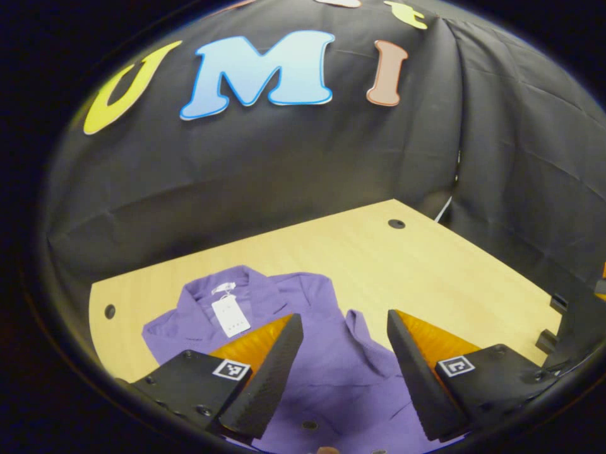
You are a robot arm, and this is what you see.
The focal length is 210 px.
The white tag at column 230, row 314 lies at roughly 32.8 cm from the camera.
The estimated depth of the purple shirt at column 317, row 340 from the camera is 27.8 cm.
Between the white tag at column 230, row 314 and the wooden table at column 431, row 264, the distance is 47.4 cm.
